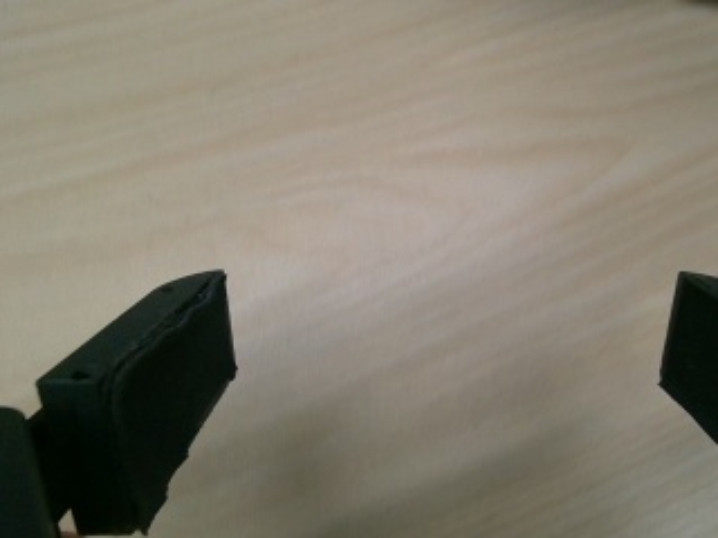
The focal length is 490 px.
Going straight from the surface at x=588, y=97 to the surface at x=122, y=279 covers 15.7 centimeters.
From where the picture was taken, the surface at x=108, y=211 is about 15.4 centimeters away.
Of the surface at x=588, y=97 and the surface at x=348, y=368, the camera is closer to the surface at x=348, y=368.
The depth offset of the surface at x=676, y=21 relative to the surface at x=539, y=341 is 4.8 centimeters.
Along the camera's viewing axis, the surface at x=137, y=427 is 6.6 centimeters out.
The actual distance between the surface at x=676, y=21 and the surface at x=348, y=368 is close to 17.6 centimeters.
